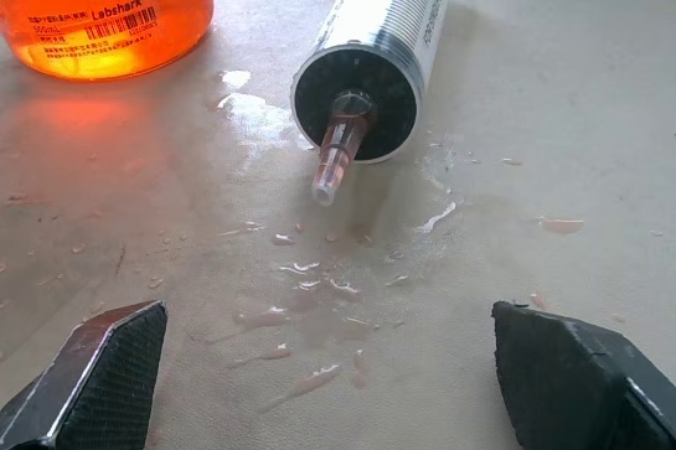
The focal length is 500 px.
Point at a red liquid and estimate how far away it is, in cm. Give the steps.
Location: (101, 31)
Edge pixels: (5, 40), (200, 40)
Apparent size = 200 - 5 = 195 px
Actual size ~ 6.8 cm
Depth = focal length * actual size / apparent size = 500 * 6.8 / 195 = 17.4 cm
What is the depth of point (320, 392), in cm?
10.3
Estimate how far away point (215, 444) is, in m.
0.097
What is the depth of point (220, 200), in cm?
13.8
